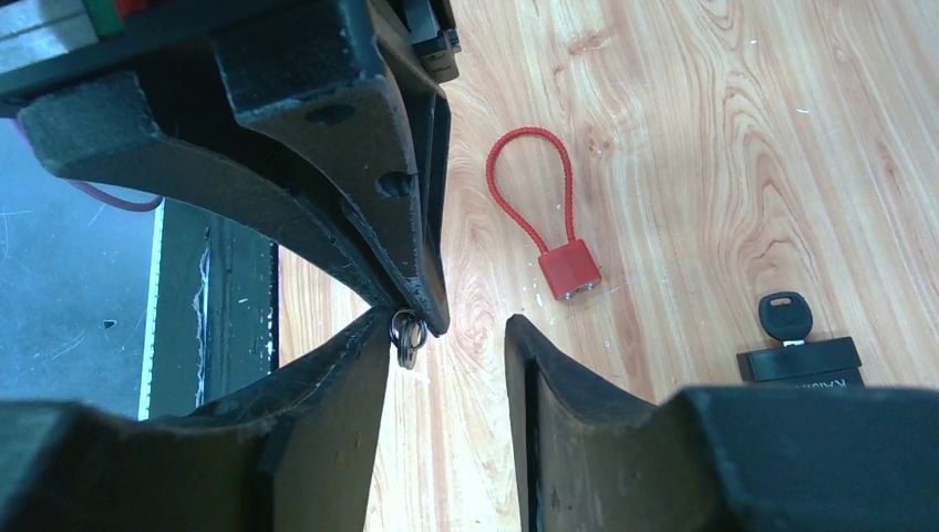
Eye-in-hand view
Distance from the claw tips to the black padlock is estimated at 228 mm.
